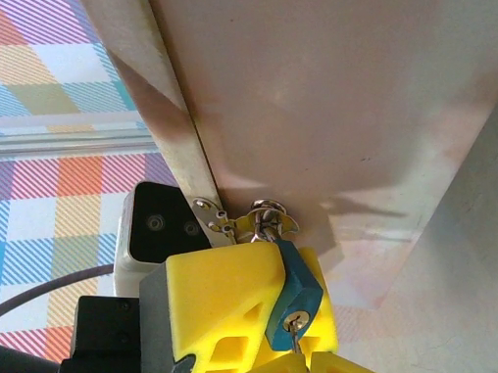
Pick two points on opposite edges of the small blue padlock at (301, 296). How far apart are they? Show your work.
Actual size ≈ 1.2 cm
Edges: (279, 294), (321, 298)
Size in the image = √((321 − 279)² + (298 − 294)²) = 42 px
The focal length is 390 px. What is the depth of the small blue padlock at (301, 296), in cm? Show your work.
Distance = focal length × actual size ÷ size in the image = 390 × 1.2 ÷ 42 = 11.1 cm
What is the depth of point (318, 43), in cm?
7.5
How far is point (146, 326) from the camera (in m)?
0.130
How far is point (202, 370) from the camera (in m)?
0.107
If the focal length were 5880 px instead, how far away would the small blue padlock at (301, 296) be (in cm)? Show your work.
Distance = focal length × actual size ÷ size in the image = 5880 × 1.2 ÷ 42 = 168.0 cm
